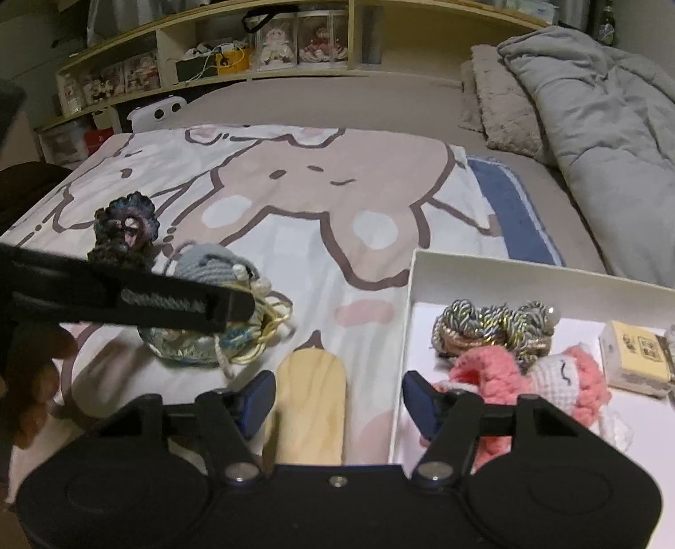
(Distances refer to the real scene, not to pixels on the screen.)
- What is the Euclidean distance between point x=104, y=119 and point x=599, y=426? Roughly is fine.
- around 1.74 metres
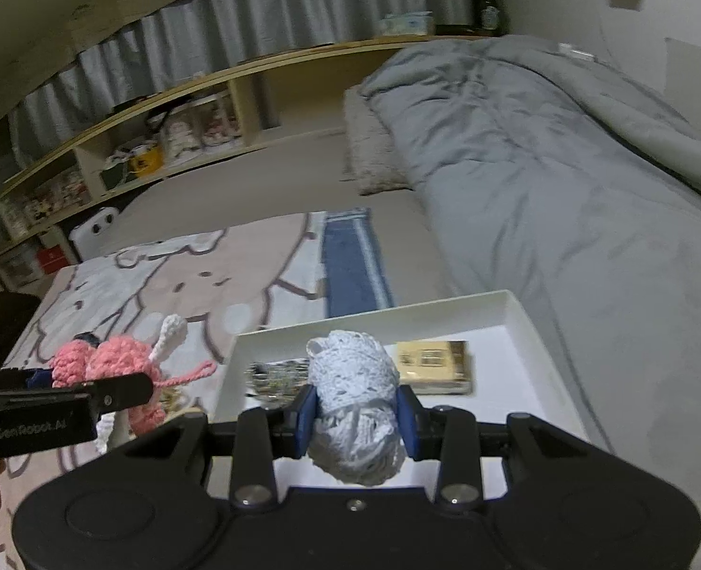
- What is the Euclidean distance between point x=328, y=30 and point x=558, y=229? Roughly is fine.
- around 1.21 metres
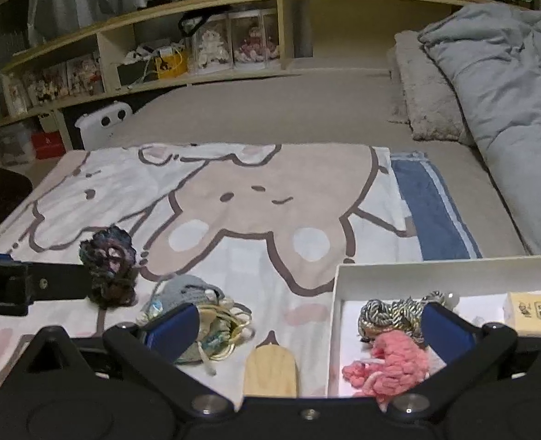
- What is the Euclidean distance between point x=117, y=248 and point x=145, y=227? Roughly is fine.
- around 0.11 metres
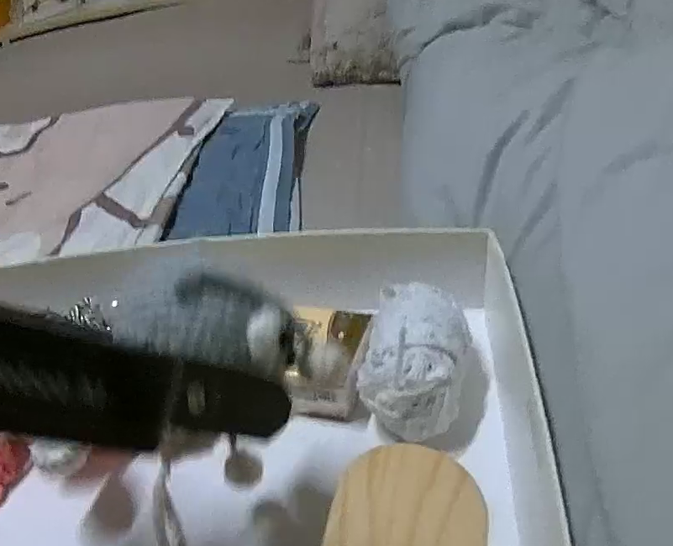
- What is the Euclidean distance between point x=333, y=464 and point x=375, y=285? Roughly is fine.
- around 0.11 metres
